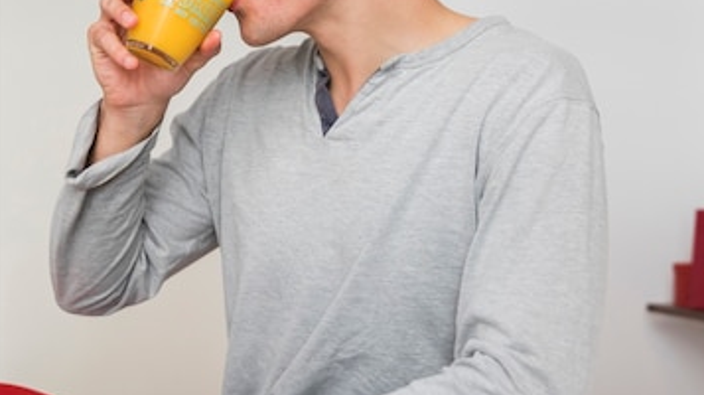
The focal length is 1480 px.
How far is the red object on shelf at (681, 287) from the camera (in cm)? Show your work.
Edges: (682, 262), (681, 308)
Real size ≈ 9.4 cm
Apparent size = sqrt((682 - 681)^2 + (308 - 262)^2) = 46 px
Depth = focal length * real size / apparent size = 1480 * 9.4 / 46 = 302.4 cm
